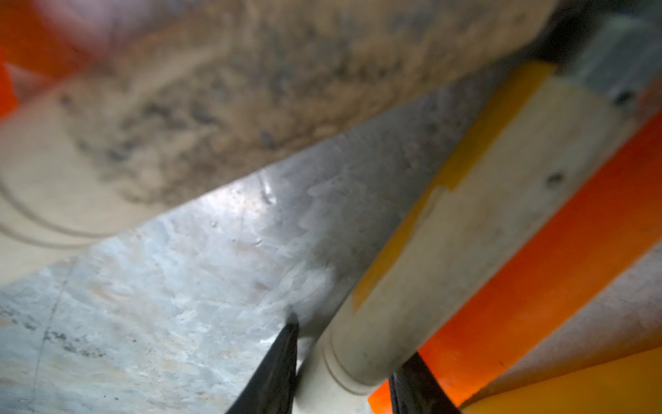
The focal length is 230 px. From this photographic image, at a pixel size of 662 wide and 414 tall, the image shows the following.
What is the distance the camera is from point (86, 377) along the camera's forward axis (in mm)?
113

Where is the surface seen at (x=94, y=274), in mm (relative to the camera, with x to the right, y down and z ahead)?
(-79, 21, 75)

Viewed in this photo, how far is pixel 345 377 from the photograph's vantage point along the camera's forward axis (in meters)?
0.07

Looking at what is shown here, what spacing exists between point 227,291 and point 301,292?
0.03 meters

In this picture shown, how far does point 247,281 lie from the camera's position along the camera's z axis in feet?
0.26

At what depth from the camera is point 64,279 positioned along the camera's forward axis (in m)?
0.08

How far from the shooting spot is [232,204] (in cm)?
6.2

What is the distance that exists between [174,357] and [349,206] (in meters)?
0.11

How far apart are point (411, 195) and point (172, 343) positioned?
0.11 metres

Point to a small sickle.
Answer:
[466,222]

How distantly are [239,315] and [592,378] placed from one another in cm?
15.5

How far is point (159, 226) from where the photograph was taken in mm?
65

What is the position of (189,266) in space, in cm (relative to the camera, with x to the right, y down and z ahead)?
(-4.7, 1.8, 7.4)

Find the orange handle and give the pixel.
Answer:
(559, 272)

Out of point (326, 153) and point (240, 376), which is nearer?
point (326, 153)

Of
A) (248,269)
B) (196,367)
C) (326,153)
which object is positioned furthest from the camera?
(196,367)

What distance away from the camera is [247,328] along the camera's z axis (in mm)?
93

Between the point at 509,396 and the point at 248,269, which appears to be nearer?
the point at 248,269

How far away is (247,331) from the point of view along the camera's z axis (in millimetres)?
94
